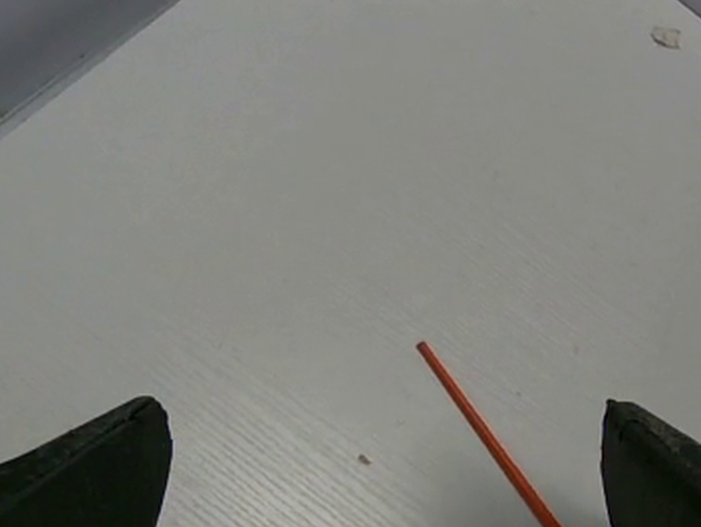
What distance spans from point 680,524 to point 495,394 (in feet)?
1.10

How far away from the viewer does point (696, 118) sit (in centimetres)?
58.1

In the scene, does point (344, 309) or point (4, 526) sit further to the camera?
point (344, 309)

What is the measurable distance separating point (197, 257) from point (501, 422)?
0.616 feet

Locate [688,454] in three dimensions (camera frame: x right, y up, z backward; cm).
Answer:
(4.8, -2.7, -10.5)

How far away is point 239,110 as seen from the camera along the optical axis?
0.47m

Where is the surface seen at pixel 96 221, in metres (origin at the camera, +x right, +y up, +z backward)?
(-0.131, 0.021, -0.419)

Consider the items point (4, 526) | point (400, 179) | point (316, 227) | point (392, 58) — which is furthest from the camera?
point (392, 58)

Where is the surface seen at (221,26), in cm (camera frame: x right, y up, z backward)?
(-7.9, 14.5, -50.1)

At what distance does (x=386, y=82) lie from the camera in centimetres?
51.5

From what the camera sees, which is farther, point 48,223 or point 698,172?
point 698,172

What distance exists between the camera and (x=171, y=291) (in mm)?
411

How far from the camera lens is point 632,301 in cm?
48.6

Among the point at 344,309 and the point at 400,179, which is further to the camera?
the point at 400,179

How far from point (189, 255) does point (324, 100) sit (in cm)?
13.9

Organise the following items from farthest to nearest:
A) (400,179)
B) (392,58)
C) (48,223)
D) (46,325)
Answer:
(392,58), (400,179), (48,223), (46,325)

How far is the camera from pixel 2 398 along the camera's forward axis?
14.37 inches

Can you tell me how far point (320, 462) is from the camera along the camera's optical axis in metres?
0.39

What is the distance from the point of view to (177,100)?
467 millimetres

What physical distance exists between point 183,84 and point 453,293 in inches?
7.86

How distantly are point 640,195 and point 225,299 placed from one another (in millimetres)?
296

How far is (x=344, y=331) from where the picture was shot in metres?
0.42

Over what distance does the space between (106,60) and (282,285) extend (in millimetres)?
168
